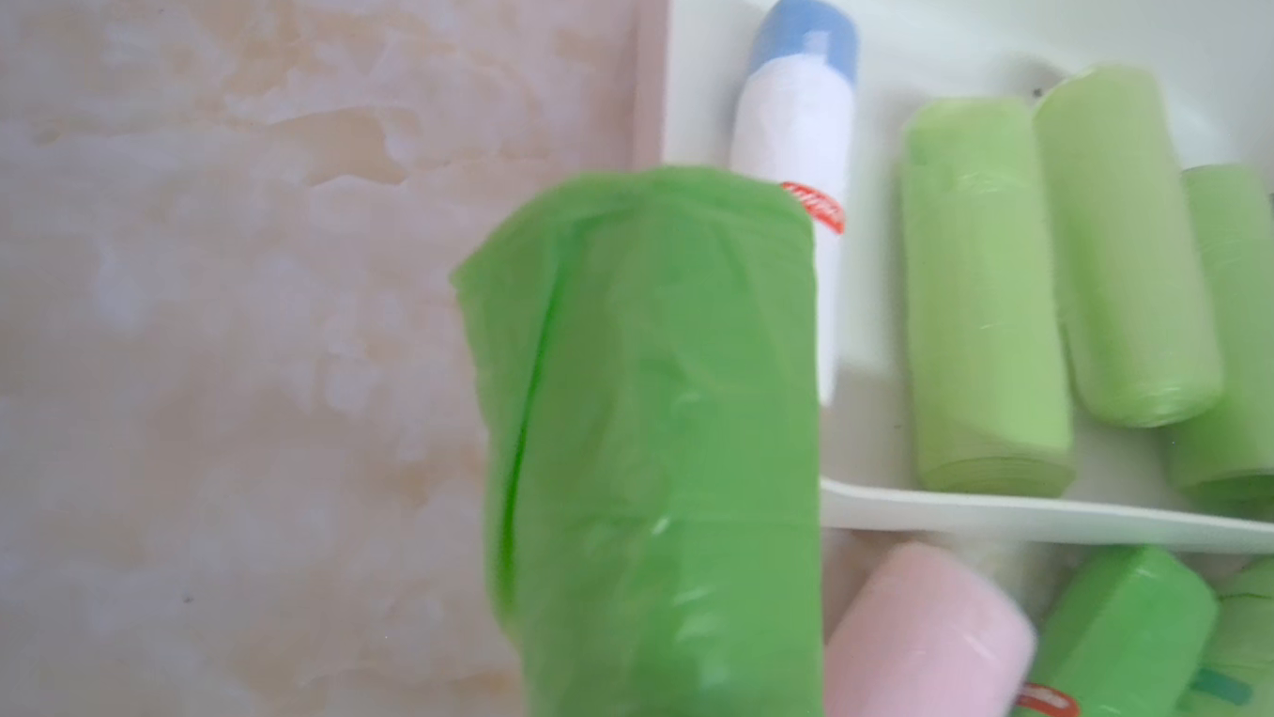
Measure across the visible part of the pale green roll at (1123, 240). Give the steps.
Real size: about 15.0 cm
Edges: (1091, 71), (1158, 425)
Apparent size = sqrt((1158 - 1091)^2 + (425 - 71)^2) = 360 px
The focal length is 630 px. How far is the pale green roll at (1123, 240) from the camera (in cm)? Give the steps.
Depth = focal length * real size / apparent size = 630 * 15.0 / 360 = 26.2 cm
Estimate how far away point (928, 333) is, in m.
0.227
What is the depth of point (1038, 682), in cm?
20.3
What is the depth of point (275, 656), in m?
0.165
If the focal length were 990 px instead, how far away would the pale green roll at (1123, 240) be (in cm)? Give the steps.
Depth = focal length * real size / apparent size = 990 * 15.0 / 360 = 41.2 cm
